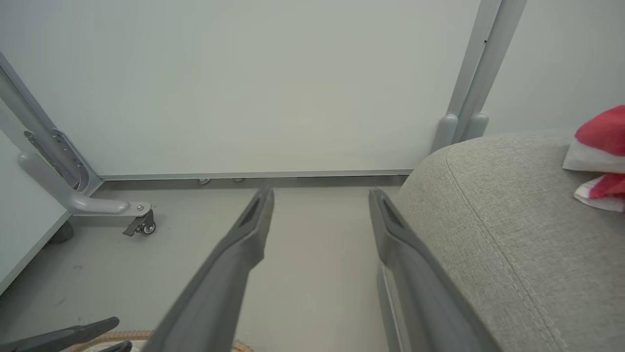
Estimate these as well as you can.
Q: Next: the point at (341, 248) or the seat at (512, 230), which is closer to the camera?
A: The seat at (512, 230) is the nearer one.
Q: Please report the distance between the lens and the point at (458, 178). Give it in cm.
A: Roughly 25 centimetres from the viewpoint.
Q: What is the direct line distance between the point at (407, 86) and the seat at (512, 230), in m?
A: approx 0.37 metres
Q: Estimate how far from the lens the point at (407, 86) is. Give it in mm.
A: I'd estimate 481 millimetres.
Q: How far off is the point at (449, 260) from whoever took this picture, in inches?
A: 8 inches, roughly.
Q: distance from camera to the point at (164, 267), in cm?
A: About 53 centimetres.
